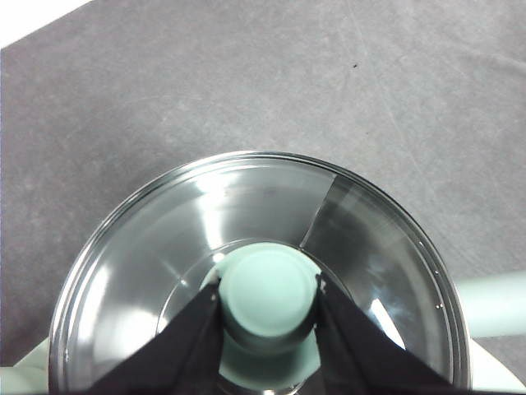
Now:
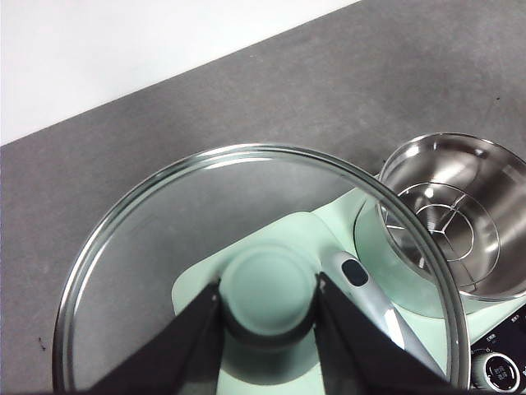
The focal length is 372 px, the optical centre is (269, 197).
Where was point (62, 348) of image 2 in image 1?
moved
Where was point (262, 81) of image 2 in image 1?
[7, 106]
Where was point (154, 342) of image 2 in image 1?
on the gripper
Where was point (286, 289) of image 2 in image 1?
moved
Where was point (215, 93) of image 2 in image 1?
out of view
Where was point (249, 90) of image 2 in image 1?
out of view
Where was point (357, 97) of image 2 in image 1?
[159, 102]
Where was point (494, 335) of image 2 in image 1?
out of view
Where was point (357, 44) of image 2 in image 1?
[154, 26]
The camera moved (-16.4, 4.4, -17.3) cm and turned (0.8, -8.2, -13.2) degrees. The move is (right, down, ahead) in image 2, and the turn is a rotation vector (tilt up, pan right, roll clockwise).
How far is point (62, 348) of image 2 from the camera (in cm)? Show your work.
In image 1: it moved, so can't triangulate
Depth by eye ≈ 14.0 cm
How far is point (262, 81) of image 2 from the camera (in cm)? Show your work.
In image 1: (7, 106)
Lens distortion: small
Corrected for the turn = (7, 106) rotated by (-0.8, 8.2, 13.2) degrees = (104, 72)
Parallax in x = 104 - 262 = -158 px
Pixels from centre = 104 - 269 = -165 px
Depth = (focal length * move right - pixels from centre * move ahead) / parallax = (372 * (-16.4) - (-165) * (-17.3)) / (-158) = (-6100.8 - 2854.5) / (-158) = -8955.3 / (-158) = 56.7 cm
